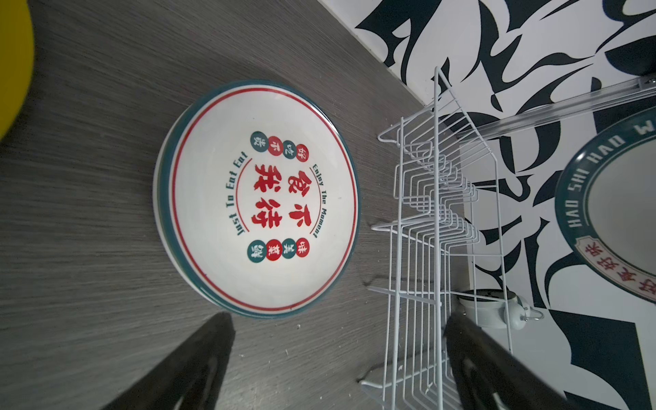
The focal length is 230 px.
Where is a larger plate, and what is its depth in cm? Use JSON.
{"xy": [256, 197], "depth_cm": 21.5}
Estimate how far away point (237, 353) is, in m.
0.201
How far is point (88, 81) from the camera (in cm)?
15.4
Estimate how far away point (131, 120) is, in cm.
16.8
